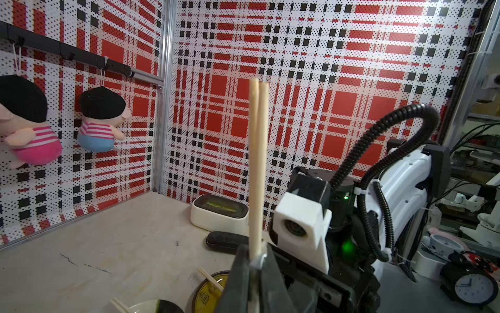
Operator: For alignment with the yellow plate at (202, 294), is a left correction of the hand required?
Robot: yep
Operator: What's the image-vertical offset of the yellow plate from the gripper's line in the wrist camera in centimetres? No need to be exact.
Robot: down 33
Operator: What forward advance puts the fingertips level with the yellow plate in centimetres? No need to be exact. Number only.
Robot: 15
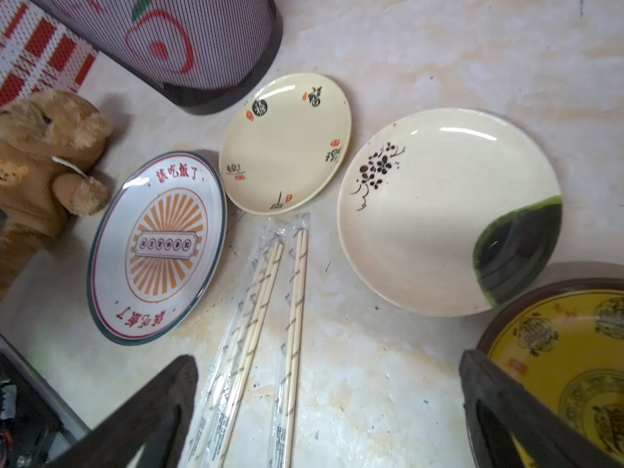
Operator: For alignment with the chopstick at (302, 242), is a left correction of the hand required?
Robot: yep
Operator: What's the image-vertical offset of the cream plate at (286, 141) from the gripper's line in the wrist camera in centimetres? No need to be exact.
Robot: up 3
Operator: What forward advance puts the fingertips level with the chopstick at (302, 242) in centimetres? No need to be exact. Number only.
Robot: 16
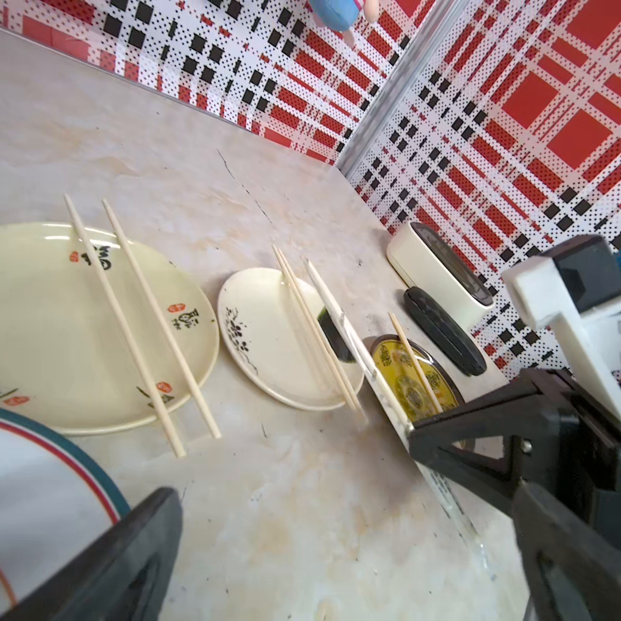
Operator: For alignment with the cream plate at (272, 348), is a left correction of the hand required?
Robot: yep
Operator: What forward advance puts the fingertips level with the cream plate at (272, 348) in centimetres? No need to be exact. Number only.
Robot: 20
